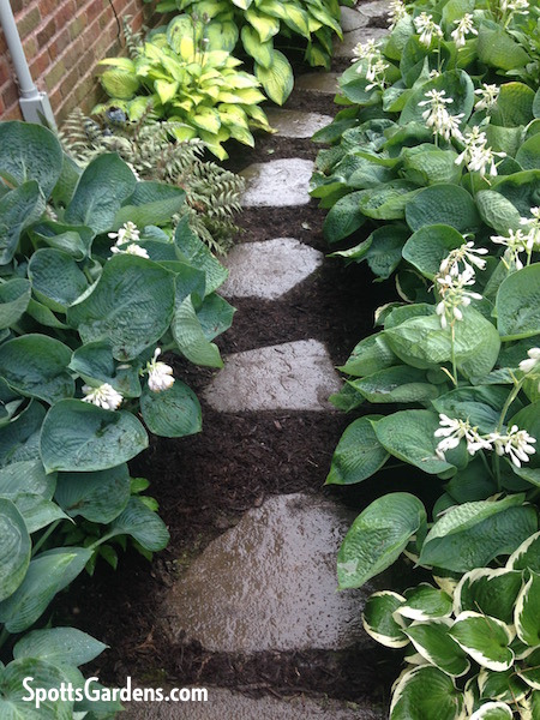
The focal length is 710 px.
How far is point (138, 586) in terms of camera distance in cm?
185

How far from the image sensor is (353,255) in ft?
8.18

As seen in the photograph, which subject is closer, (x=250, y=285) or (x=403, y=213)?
(x=403, y=213)

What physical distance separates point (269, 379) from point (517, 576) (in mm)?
1136

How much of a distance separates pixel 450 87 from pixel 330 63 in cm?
198

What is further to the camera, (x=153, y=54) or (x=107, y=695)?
(x=153, y=54)

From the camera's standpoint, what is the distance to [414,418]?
1.75 meters

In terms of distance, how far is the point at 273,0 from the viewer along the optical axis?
12.7 feet

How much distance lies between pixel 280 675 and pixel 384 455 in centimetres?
59

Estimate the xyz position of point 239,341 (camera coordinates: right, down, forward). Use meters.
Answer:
(-0.11, -0.07, 2.57)

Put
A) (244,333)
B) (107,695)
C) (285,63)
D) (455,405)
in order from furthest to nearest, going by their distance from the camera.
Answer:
(285,63), (244,333), (455,405), (107,695)

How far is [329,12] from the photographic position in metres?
4.38

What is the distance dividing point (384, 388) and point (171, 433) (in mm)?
586

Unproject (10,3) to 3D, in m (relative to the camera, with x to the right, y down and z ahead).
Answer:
(-0.90, -1.24, 2.45)

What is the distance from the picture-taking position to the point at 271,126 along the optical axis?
3.82 m

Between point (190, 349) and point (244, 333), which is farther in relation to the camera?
point (244, 333)

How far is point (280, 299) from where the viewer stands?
2.74 m

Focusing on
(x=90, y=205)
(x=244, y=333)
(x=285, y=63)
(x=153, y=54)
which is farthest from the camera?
(x=285, y=63)

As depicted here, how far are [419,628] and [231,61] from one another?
2936mm

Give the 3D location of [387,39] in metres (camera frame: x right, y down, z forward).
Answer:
(0.55, -1.50, 3.31)

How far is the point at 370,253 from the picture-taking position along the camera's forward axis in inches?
98.7

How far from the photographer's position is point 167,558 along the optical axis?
6.29 feet

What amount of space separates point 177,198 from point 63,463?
90 centimetres
